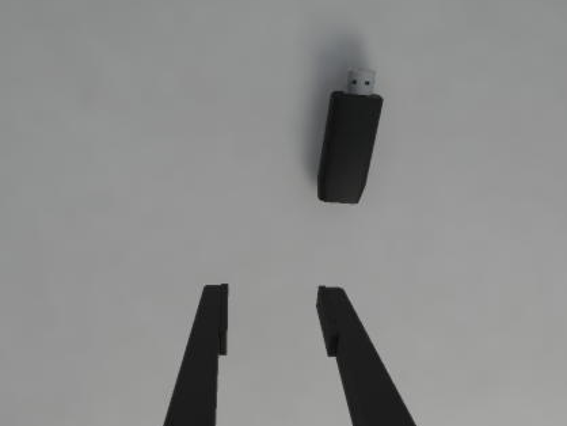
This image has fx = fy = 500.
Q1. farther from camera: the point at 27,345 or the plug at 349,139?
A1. point at 27,345

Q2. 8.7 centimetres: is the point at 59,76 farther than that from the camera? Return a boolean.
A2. true

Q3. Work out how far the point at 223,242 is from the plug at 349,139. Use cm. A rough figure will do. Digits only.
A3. 5

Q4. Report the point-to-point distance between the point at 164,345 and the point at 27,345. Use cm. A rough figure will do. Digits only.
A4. 5

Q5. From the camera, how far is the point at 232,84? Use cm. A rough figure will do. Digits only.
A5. 15

